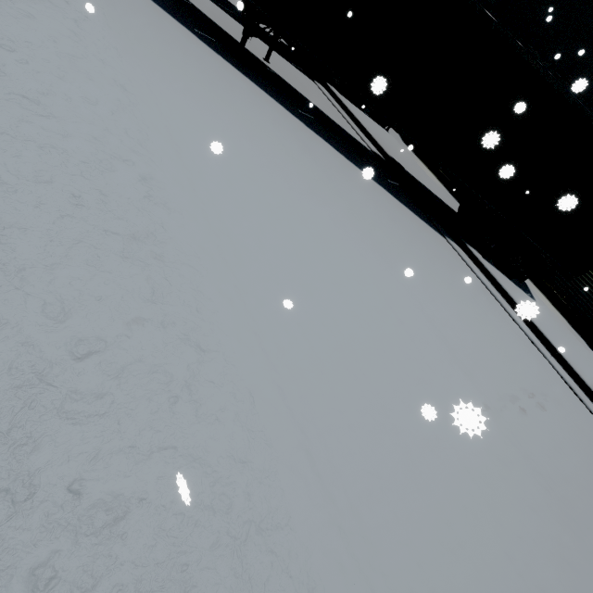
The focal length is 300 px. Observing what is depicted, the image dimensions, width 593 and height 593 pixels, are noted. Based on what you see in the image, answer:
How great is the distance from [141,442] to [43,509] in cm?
55

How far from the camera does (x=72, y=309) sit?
233 centimetres

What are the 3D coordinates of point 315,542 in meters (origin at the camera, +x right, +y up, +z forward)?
(0.15, -1.97, 2.38)

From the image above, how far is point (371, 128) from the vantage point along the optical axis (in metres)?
12.3

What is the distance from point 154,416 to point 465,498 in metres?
3.60

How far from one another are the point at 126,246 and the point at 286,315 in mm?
1880

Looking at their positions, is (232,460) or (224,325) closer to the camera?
(232,460)

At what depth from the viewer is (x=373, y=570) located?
8.11 ft

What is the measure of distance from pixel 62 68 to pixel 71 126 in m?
1.37

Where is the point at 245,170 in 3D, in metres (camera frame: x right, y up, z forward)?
(-0.91, 2.23, 5.26)

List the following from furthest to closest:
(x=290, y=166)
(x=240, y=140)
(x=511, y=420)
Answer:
(x=290, y=166) → (x=240, y=140) → (x=511, y=420)

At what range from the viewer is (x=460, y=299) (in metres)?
7.04

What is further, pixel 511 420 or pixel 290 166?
pixel 290 166

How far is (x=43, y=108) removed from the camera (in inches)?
134

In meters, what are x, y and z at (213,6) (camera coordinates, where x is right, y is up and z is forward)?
(-3.19, 11.14, 11.41)

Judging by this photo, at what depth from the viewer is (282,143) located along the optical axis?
22.7ft

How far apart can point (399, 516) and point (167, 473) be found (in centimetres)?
228

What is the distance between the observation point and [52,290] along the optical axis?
2324 mm

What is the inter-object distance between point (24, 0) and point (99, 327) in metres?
5.88

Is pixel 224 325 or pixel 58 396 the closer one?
pixel 58 396

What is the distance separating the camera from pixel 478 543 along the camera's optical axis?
3191 mm

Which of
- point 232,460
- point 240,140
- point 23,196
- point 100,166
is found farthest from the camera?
point 240,140

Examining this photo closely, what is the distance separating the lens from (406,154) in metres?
13.0
